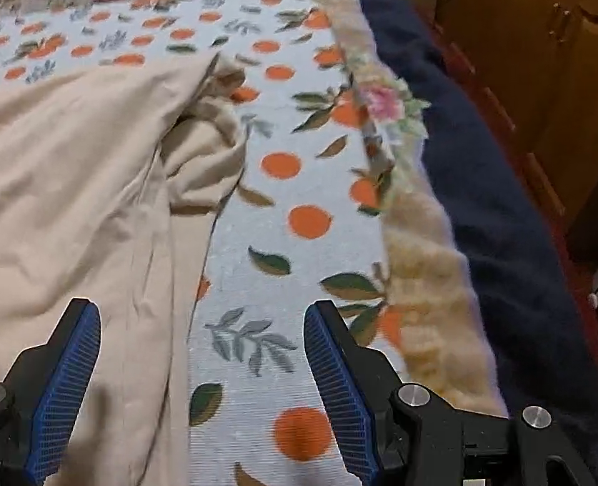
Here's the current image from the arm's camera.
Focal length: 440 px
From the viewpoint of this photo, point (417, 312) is 51 cm away.
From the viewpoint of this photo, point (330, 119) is 28 cm away.
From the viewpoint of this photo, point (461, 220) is 59 cm away.
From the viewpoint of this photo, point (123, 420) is 14 cm away.
